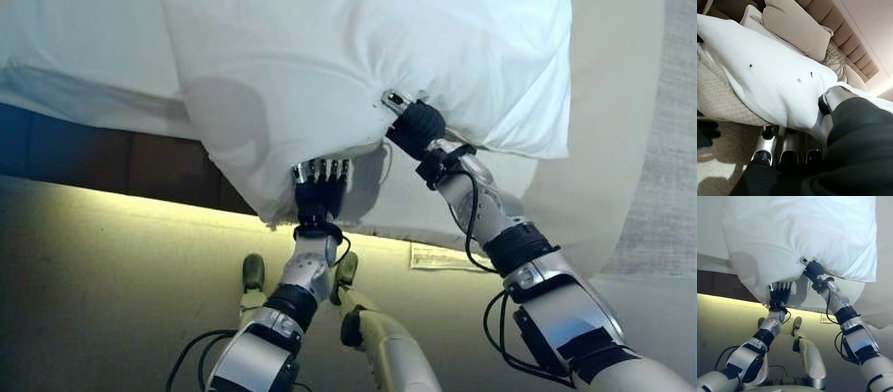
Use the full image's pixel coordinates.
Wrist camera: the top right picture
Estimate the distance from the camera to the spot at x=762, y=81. 105 millimeters.
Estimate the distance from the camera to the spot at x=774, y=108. 106 millimeters.
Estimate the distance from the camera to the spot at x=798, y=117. 105 millimeters.
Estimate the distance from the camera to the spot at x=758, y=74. 105 millimeters.
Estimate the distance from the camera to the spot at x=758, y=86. 105 millimeters.
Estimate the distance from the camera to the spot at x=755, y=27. 710 millimeters.
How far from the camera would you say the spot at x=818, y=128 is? 104 millimeters.
